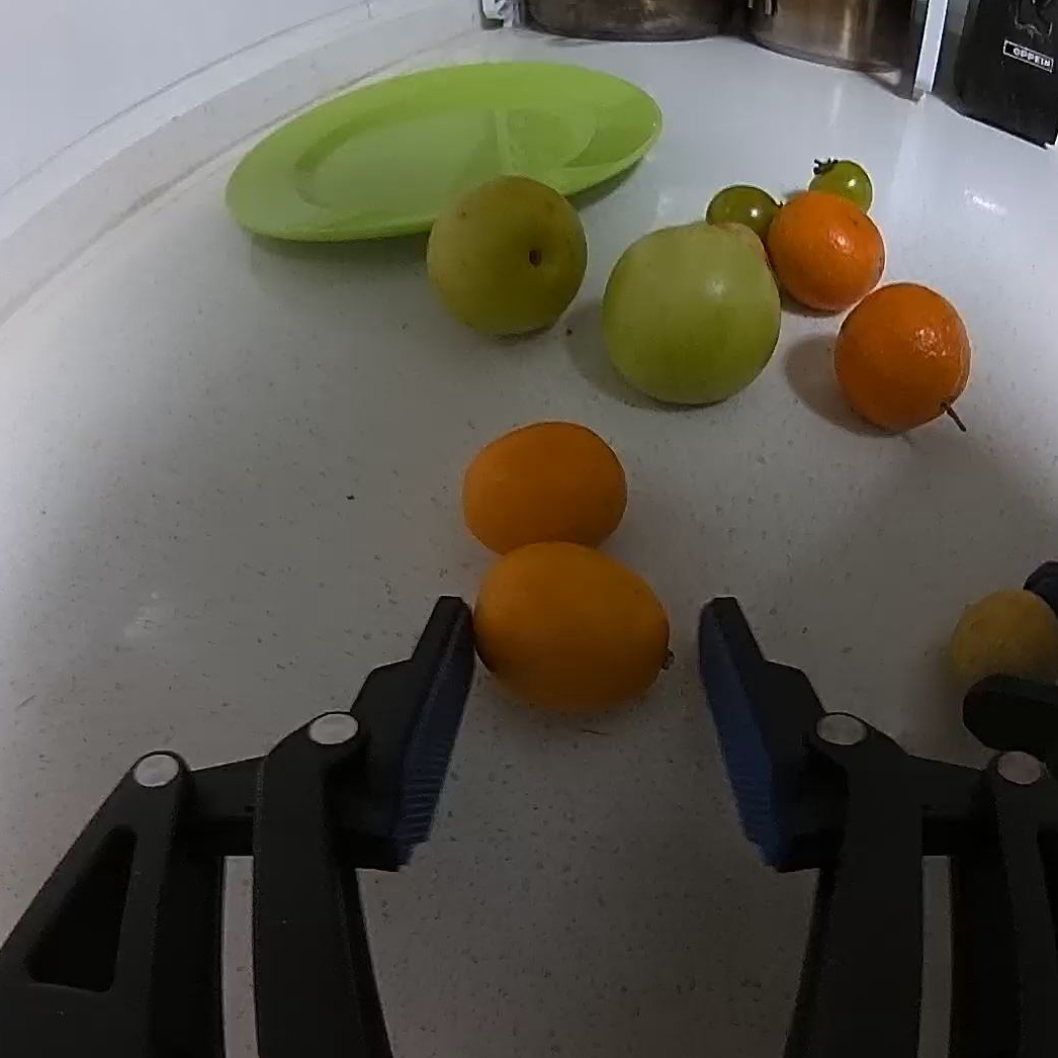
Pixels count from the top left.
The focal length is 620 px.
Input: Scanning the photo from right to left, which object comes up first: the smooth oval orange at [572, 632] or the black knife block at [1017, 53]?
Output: the black knife block
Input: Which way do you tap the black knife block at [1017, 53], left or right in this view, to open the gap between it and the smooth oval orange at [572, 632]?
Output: right
